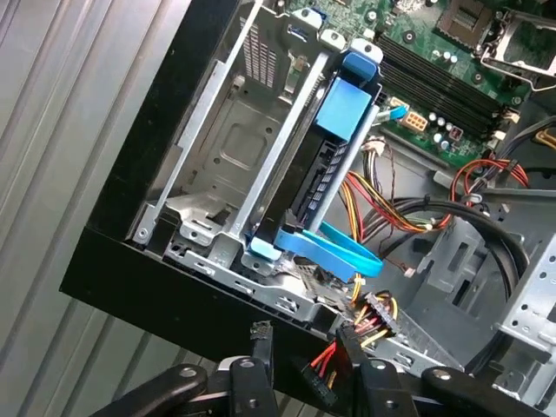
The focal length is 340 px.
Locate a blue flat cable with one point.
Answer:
[334,251]

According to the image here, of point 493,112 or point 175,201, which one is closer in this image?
point 175,201

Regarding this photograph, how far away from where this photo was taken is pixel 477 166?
0.305 meters

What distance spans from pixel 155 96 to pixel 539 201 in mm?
266

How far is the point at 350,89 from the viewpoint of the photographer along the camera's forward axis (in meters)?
0.175

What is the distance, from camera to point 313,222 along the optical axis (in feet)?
0.623

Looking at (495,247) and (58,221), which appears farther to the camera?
(58,221)

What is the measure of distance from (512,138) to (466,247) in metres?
0.131

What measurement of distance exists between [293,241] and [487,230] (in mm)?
182

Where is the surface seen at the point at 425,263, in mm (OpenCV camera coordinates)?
(124, 43, 289)

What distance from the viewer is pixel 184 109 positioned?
0.156m

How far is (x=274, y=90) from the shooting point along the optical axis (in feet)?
1.013

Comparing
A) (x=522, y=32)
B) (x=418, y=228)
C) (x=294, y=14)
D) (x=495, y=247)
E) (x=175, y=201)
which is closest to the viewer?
(x=294, y=14)

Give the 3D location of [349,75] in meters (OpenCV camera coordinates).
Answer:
(0.037, -0.071, 0.175)

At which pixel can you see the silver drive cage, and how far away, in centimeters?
(218,173), 32.8 centimeters

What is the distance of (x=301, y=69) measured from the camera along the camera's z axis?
0.229 m

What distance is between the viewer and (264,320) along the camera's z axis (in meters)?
0.166

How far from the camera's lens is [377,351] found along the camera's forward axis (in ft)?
0.571

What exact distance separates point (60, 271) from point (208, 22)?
0.290m
